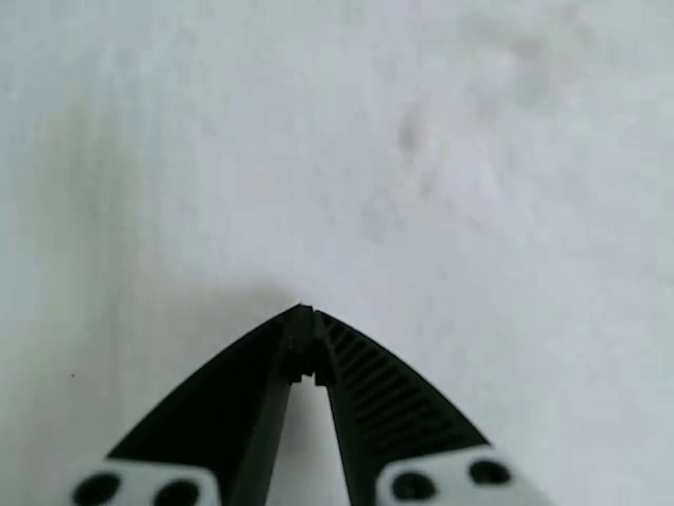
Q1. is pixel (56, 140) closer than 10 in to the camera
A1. Yes

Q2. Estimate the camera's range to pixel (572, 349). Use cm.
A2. 13.1 cm or so.

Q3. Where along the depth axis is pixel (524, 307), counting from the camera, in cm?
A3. Approximately 13.4 cm.

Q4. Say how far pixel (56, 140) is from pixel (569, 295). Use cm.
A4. It's about 17.5 cm.

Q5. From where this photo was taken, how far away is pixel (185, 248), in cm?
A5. Close to 15.5 cm.

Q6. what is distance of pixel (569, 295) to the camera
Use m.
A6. 0.133 m.

